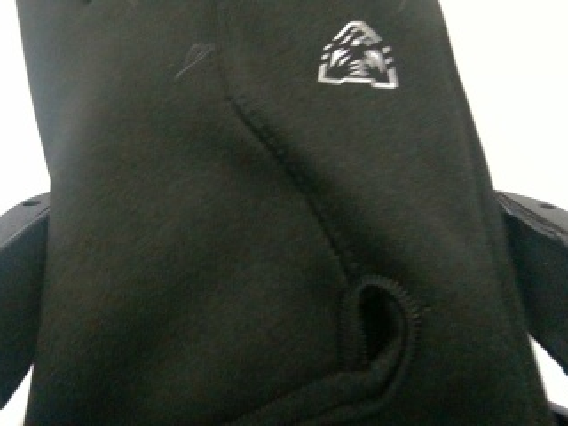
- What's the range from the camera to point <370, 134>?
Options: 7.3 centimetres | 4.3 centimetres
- 7.3 centimetres
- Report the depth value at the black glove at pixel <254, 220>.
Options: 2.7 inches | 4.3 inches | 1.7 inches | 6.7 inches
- 2.7 inches
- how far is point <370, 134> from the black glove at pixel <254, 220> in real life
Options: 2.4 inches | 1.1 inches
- 1.1 inches
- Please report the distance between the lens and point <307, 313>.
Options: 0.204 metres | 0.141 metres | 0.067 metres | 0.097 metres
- 0.067 metres
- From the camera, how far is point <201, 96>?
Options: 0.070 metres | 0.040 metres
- 0.070 metres
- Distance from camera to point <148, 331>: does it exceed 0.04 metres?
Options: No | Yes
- Yes
